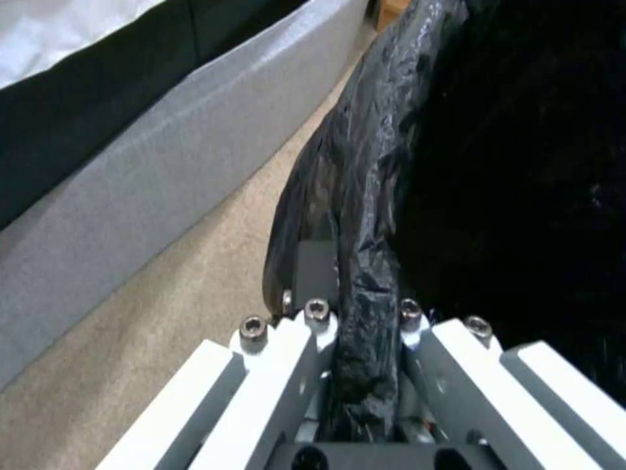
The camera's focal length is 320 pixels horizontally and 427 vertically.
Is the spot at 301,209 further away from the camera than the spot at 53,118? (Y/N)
N.
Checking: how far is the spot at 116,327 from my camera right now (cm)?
45.3 cm.
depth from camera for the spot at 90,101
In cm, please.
31.2 cm.
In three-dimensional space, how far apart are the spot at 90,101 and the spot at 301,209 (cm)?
28.8 cm.
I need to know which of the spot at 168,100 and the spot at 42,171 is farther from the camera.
The spot at 168,100.
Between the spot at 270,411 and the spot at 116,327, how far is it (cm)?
47.8 cm.
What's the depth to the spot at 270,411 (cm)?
6.7 cm.
